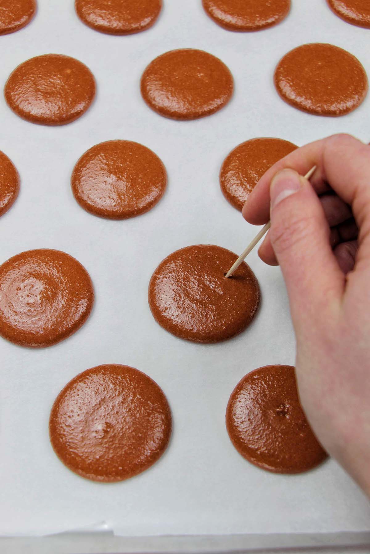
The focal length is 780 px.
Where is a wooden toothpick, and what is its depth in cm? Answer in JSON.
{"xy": [258, 238], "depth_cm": 28.0}
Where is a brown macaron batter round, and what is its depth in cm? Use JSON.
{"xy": [110, 423], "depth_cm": 28.6}
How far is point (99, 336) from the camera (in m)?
0.31
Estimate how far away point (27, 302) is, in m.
0.31
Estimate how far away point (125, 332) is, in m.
0.31
